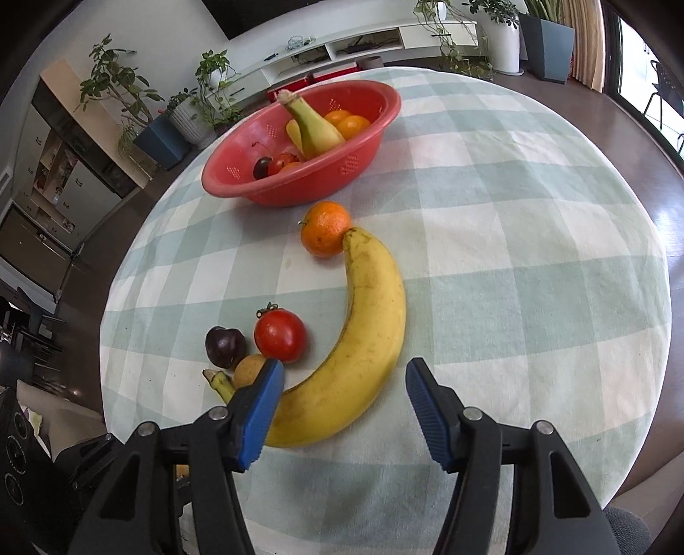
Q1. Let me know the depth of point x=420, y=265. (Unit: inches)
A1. 6.2 inches

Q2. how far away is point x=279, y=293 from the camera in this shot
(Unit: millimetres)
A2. 184 millimetres

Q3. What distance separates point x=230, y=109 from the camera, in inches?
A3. 59.2 inches

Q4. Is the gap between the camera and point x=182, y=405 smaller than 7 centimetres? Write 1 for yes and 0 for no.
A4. 0

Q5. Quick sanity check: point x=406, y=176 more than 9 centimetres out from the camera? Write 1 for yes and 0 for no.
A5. 1

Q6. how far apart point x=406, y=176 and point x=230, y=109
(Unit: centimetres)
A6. 208.7 centimetres

